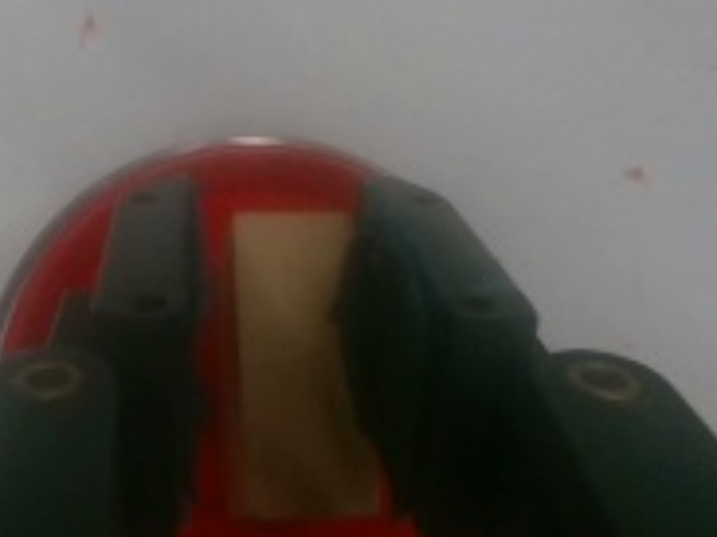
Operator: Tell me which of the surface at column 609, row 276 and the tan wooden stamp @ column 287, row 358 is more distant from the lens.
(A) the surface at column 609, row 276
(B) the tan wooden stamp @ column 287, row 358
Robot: (A) the surface at column 609, row 276
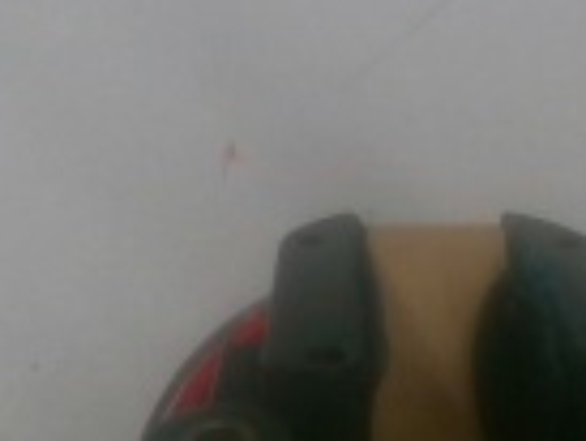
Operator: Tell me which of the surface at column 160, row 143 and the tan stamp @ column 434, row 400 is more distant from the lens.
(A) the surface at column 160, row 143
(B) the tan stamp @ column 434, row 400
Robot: (A) the surface at column 160, row 143
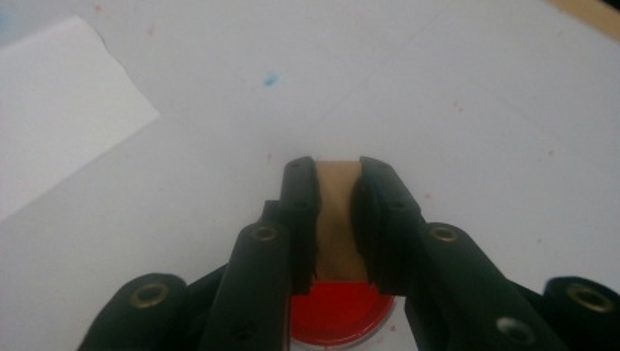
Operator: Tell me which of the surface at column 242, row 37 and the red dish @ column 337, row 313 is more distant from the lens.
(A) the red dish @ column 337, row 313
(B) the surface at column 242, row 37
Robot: (B) the surface at column 242, row 37
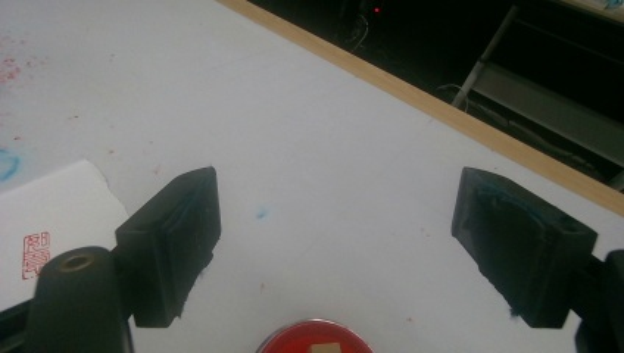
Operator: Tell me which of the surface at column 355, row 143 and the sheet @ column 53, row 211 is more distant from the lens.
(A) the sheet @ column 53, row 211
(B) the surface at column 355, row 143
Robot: (B) the surface at column 355, row 143
